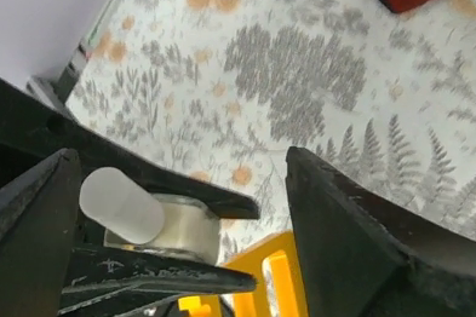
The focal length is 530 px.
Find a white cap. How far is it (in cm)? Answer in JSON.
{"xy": [120, 206], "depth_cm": 15.1}
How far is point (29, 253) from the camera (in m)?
0.104
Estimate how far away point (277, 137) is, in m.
0.483
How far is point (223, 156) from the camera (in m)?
0.520
